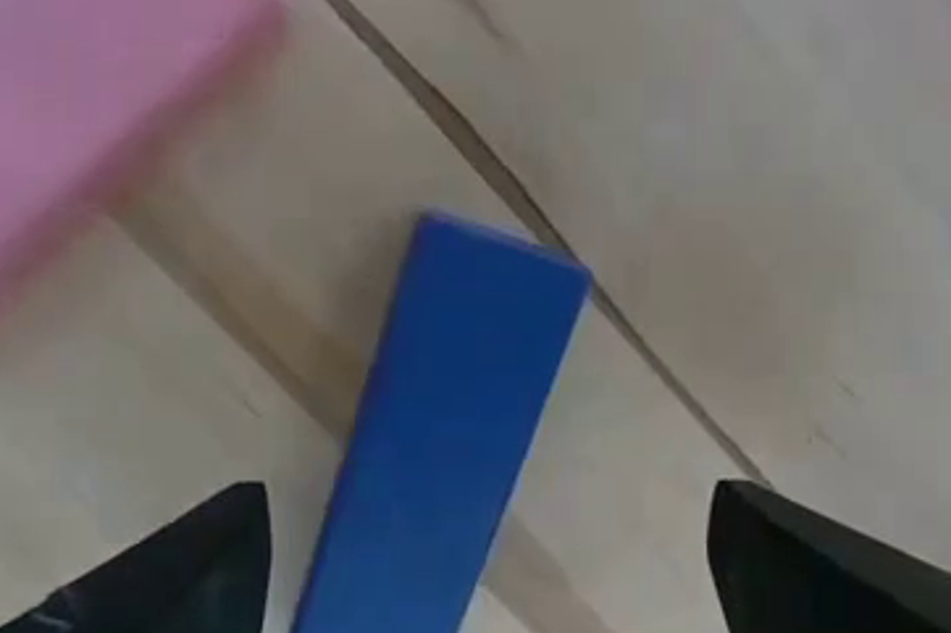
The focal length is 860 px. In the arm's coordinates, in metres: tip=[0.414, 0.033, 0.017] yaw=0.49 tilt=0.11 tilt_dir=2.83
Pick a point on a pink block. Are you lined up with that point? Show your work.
Pink block: pixel (14, 151)
Spot straight below the gripper: (509, 484)
Gap right in the image ≈ -0.065 m
Gap up in the image ≈ 0.046 m
Image right, in the arm's axes = (cos(yaw), sin(yaw)) = (cos(0.49), sin(0.49)) = (0.882, 0.471)
Image up, in the arm's axes = (-sin(yaw), cos(yaw)) = (-0.471, 0.882)
Move = gap right × image right + gap up × image up = -0.065 × (0.882, 0.471) + 0.046 × (-0.471, 0.882) = (-0.079, 0.010) m
New position = tip + move = (0.414, 0.033) + (-0.079, 0.010) = (0.335, 0.043) m
Distance to move = √((-0.079)² + 0.010²) = 0.080 m
Lined up (within 0.02 m)? 0.080 ≥ 0.02, so no
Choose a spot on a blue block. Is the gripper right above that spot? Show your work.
Blue block: pixel (434, 463)
Spot straight below the gripper: (509, 484)
Gap right in the image ≈ -0.011 m
Gap up in the image ≈ 0.003 m
Image right, in the arm's axes = (cos(yaw), sin(yaw)) = (cos(0.49), sin(0.49)) = (0.882, 0.471)
Image up, in the arm's axes = (-sin(yaw), cos(yaw)) = (-0.471, 0.882)
Move = gap right × image right + gap up × image up = -0.011 × (0.882, 0.471) + 0.003 × (-0.471, 0.882) = (-0.011, -0.003) m
New position = tip + move = (0.414, 0.033) + (-0.011, -0.003) = (0.403, 0.030) m
Distance to move = √((-0.011)² + (-0.003)²) = 0.011 m
Lined up (within 0.02 m)? 0.011 < 0.02, so yes
